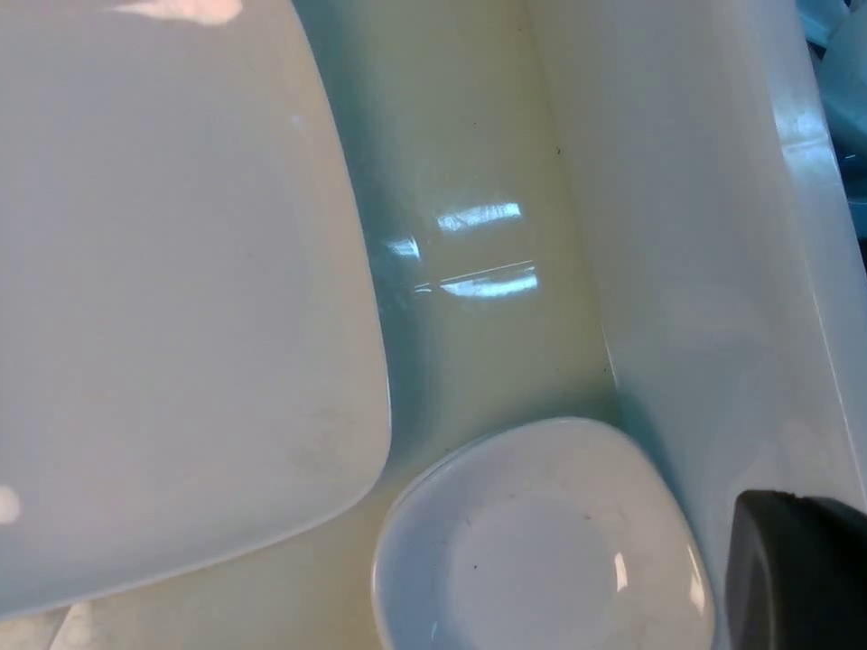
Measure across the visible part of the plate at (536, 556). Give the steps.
Physical span ≈ 12.5 cm
Opposite edges: (380, 534), (690, 534)
Span in pixels = 690 - 380 = 310 px
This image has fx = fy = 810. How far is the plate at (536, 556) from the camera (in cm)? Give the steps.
Distance = focal length × physical span / span in pixels = 810 × 12.5 / 310 = 32.7 cm
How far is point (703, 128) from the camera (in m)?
0.25
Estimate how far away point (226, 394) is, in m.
0.33
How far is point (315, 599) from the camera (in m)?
0.33
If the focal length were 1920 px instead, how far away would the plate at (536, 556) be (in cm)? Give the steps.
Distance = focal length × physical span / span in pixels = 1920 × 12.5 / 310 = 77.4 cm
